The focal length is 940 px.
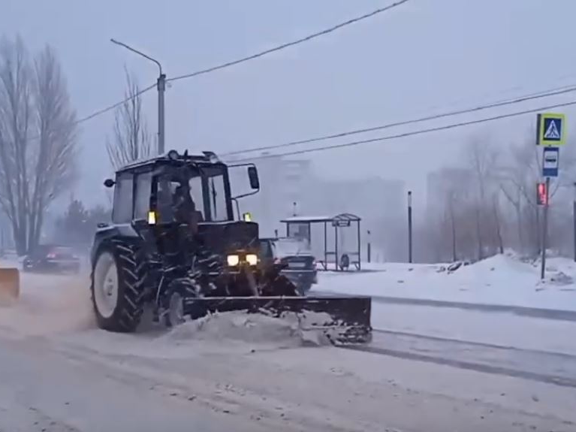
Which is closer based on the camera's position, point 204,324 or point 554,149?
point 204,324

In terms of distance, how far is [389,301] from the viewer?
74.5 ft

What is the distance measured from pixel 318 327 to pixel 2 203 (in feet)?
135

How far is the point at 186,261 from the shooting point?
1337 centimetres

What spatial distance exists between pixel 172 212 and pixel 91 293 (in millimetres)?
2128

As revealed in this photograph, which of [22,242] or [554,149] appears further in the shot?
[22,242]

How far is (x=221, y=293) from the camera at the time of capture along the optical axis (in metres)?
12.8

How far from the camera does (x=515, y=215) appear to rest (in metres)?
55.9

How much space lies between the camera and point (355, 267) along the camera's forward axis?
4257 cm

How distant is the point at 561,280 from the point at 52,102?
97.9 feet

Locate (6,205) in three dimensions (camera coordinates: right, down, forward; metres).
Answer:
(-15.12, -0.56, 50.09)

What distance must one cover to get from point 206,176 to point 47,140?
35.3 metres

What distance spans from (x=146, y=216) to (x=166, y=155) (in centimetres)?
98

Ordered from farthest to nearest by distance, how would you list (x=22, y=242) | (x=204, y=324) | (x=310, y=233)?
(x=22, y=242)
(x=310, y=233)
(x=204, y=324)

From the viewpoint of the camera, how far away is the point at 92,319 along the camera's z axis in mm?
15242

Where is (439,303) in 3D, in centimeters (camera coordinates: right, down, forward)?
(355, 205, 2194)

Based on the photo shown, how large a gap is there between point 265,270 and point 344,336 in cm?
161

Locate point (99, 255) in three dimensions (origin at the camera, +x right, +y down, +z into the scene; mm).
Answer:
(-2964, 626, 14690)

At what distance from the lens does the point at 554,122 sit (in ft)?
68.0

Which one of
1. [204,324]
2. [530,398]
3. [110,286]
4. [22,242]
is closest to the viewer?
[530,398]

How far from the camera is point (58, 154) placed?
48.4 metres

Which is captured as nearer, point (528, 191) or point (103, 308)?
point (103, 308)

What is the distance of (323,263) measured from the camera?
136 feet
